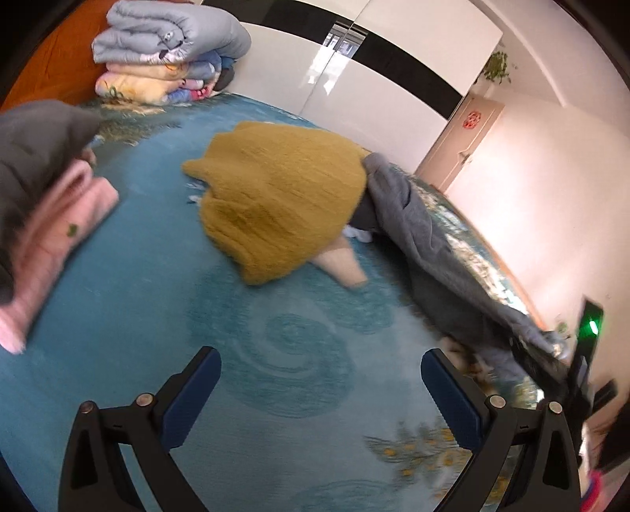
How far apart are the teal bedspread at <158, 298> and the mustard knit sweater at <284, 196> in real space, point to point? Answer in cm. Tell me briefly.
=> Estimated: 17.6 centimeters.
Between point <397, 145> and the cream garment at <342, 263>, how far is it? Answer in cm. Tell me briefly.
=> Estimated: 173.6 centimeters.
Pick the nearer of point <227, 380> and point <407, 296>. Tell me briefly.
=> Point <227, 380>, it seems.
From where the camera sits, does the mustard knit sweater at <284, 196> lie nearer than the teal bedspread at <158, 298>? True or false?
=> False.
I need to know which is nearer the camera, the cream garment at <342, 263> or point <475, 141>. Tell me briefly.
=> The cream garment at <342, 263> is nearer.
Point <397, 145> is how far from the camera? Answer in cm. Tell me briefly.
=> The camera is 161.0 centimeters from point <397, 145>.
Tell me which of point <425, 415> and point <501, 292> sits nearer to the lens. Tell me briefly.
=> Point <425, 415> is in front.
